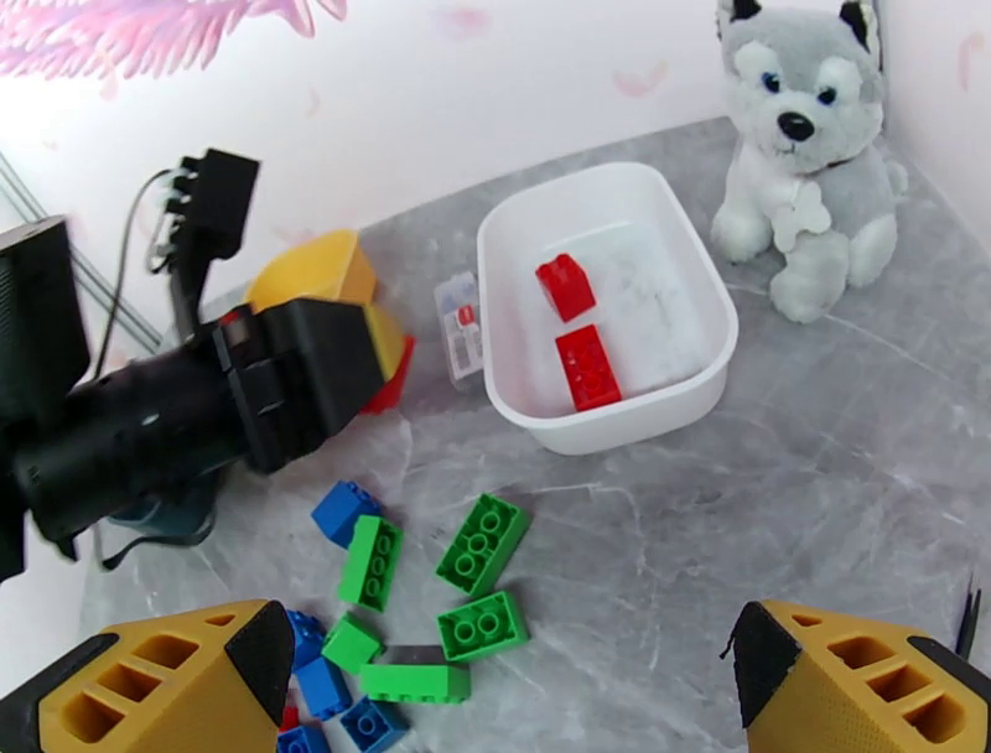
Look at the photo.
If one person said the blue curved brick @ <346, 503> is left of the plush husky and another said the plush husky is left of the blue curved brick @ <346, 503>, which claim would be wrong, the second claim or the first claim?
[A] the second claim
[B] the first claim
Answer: A
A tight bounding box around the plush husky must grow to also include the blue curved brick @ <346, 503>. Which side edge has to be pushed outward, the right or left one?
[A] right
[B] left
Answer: B
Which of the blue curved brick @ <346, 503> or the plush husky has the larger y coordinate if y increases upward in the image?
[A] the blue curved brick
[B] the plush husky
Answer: B
